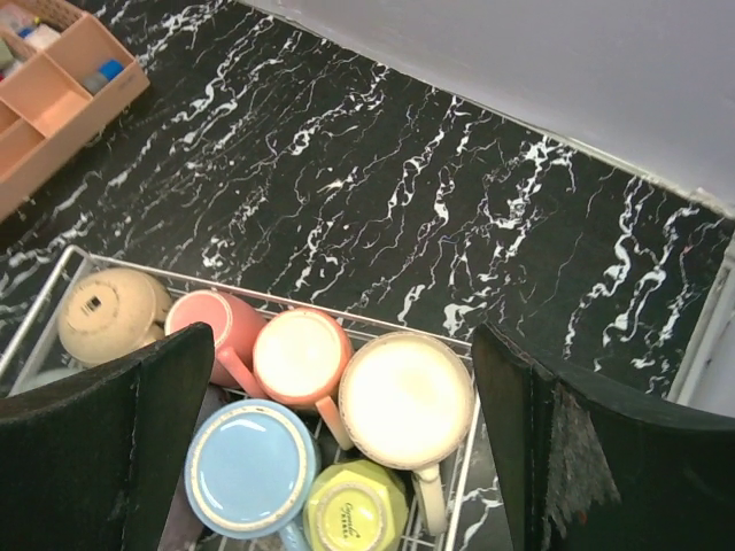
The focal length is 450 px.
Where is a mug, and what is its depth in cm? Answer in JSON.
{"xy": [407, 395], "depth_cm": 33.4}
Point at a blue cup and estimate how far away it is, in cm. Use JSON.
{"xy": [254, 464], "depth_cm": 34.9}
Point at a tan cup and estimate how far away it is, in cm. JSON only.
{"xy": [116, 309], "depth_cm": 39.6}
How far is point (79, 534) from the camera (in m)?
0.078
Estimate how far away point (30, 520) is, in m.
0.068
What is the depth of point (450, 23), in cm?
57.7
